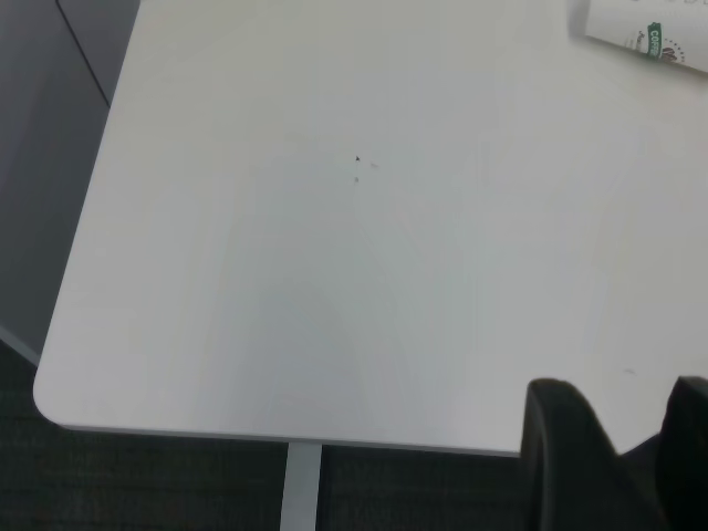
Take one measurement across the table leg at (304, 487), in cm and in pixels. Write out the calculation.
True size ~ 6.0 cm
Opposite edges: (284, 486), (317, 488)
Size in the image = sqrt((317 - 284)**2 + (488 - 486)**2) = 33 px
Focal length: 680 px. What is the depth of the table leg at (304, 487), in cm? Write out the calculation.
Distance = focal length * true size / size in the image = 680 * 6.0 / 33 = 123.6 cm
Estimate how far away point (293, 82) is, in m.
0.596
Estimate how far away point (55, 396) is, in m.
0.473
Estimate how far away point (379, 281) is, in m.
0.508
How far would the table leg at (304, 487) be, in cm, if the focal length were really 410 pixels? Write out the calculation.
Distance = focal length * true size / size in the image = 410 * 6.0 / 33 = 74.5 cm
